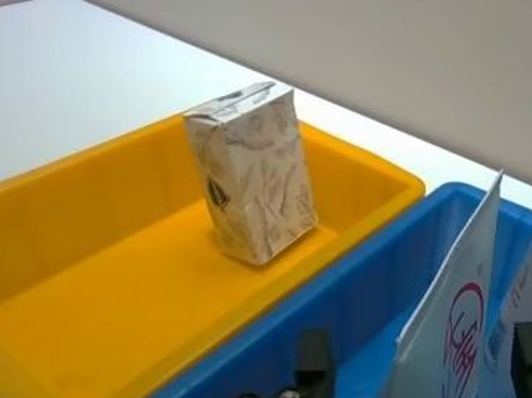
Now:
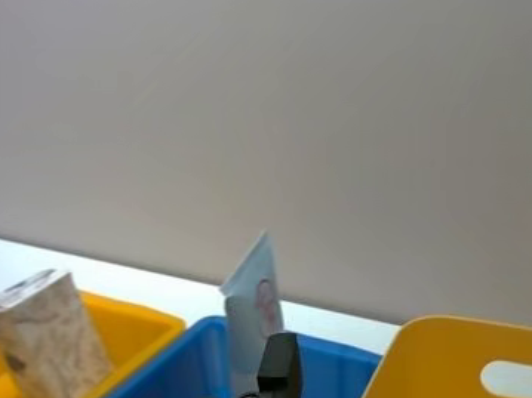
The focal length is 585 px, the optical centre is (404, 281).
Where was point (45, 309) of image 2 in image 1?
[260, 133]
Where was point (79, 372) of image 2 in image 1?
[283, 219]
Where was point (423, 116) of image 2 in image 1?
out of view
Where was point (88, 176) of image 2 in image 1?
out of view
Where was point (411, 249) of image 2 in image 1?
out of view
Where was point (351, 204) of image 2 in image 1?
out of view
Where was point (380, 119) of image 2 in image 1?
out of view
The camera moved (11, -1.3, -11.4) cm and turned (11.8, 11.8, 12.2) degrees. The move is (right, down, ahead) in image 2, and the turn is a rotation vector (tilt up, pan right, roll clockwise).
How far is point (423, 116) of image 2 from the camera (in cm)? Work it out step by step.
Same point in image 1: out of view, so can't triangulate
Estimated depth ≈ 44.5 cm
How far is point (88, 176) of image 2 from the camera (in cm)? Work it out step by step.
Same point in image 1: out of view, so can't triangulate
Estimated depth ≈ 61.9 cm
